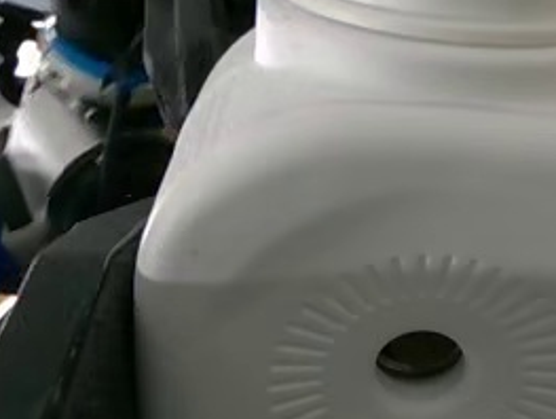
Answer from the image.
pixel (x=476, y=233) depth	0.072 metres
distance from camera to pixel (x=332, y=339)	0.078 metres
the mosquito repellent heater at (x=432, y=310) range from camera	0.076 metres
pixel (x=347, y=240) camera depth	0.073 metres
